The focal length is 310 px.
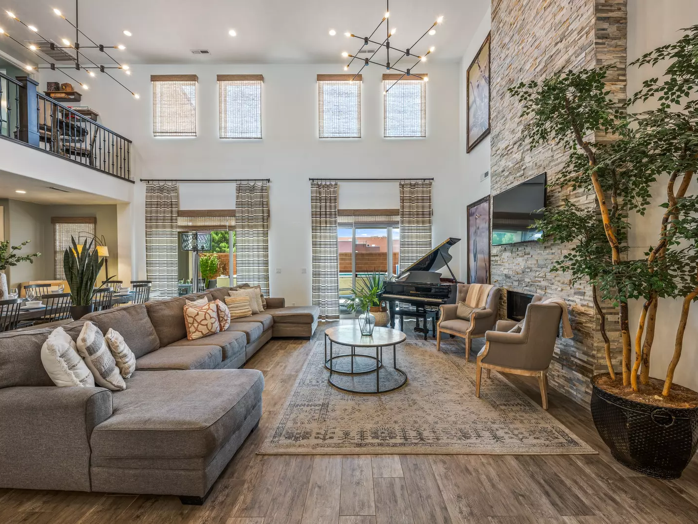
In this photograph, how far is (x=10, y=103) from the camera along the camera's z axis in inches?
251

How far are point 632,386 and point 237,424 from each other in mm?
2617

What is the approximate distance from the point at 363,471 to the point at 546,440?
1410 millimetres

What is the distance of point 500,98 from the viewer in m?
4.41

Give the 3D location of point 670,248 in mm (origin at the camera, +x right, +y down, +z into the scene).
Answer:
(2386, -100, 2240)

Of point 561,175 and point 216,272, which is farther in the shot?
point 216,272

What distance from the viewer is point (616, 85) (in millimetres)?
2652

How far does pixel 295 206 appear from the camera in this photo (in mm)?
6851

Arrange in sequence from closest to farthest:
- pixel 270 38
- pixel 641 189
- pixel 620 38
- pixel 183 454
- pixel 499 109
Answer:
pixel 183 454 < pixel 641 189 < pixel 620 38 < pixel 499 109 < pixel 270 38

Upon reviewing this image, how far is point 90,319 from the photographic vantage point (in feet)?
8.96

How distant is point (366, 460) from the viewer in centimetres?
213

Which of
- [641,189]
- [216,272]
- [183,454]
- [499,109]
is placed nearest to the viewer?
[183,454]

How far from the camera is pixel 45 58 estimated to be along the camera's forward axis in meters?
6.89

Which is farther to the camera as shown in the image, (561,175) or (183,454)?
(561,175)

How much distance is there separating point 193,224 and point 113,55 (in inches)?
149

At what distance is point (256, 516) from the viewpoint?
5.55ft

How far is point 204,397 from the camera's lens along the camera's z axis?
205 centimetres

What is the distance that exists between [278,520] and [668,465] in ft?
7.60

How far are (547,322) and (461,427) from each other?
1.20 meters

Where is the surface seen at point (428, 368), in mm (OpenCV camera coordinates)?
(966, 1286, 3760)

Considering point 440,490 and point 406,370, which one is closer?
point 440,490

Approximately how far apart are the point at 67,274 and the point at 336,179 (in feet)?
15.5

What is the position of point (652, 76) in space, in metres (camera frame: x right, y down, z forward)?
(2.42, -1.48, 2.42)
